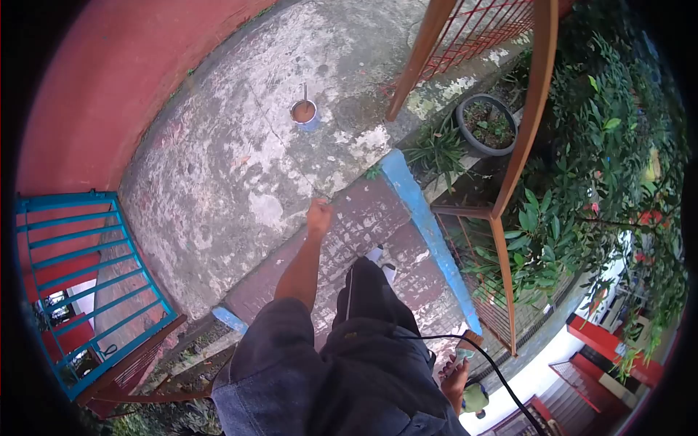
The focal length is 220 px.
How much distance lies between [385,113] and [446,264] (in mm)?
1178

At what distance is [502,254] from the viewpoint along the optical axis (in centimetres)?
72.7

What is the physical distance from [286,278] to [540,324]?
469.7 cm

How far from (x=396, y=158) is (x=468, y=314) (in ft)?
6.118

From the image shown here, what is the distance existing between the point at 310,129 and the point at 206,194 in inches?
23.76

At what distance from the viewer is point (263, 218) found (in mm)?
939

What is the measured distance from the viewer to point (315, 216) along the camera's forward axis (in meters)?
0.673

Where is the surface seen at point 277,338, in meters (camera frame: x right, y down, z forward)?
(-0.085, 0.129, 0.200)

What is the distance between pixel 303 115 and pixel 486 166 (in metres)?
1.530

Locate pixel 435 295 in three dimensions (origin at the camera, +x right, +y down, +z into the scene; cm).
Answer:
(68.3, 68.5, 178.4)

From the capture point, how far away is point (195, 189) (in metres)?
0.907

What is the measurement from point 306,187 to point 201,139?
62.4 cm

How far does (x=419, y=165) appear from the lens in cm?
159.3

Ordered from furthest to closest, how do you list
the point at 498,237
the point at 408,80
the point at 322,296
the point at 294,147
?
the point at 322,296 → the point at 294,147 → the point at 498,237 → the point at 408,80

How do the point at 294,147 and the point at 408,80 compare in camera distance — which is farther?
the point at 294,147

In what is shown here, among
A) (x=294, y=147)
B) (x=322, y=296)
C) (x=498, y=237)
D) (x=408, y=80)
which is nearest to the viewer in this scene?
(x=408, y=80)

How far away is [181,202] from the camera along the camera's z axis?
3.008 feet

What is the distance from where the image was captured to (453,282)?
1.684 m

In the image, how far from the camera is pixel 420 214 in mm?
1258

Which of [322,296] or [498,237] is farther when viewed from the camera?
[322,296]

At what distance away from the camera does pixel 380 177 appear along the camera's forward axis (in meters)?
1.137

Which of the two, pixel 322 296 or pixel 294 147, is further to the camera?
pixel 322 296

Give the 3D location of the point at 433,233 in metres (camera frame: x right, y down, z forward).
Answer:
(0.490, 0.108, 1.379)
